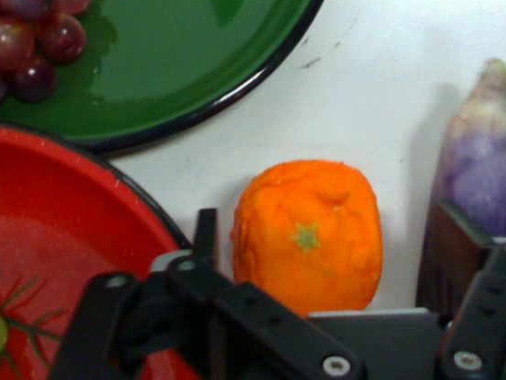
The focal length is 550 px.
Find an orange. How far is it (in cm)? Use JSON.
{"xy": [308, 216], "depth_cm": 20.5}
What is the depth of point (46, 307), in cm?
23.6
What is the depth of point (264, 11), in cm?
26.4
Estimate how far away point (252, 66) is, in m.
0.243
